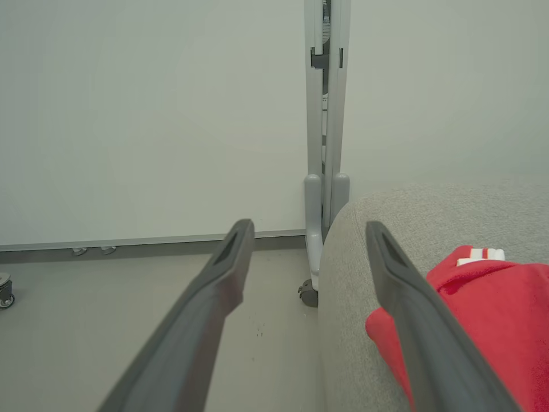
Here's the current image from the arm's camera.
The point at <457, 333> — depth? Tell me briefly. Looks like 61 millimeters.
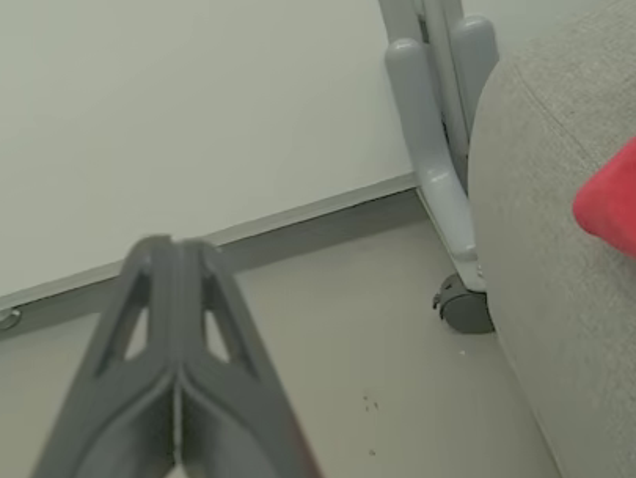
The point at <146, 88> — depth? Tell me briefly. Looks like 815 millimeters.
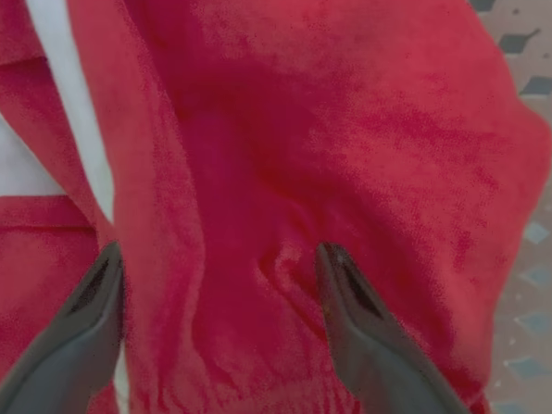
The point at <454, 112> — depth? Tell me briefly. Looks like 110 millimeters.
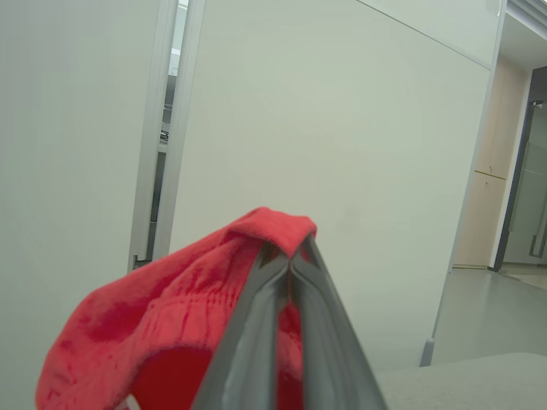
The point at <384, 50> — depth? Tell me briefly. Looks like 803 millimeters.
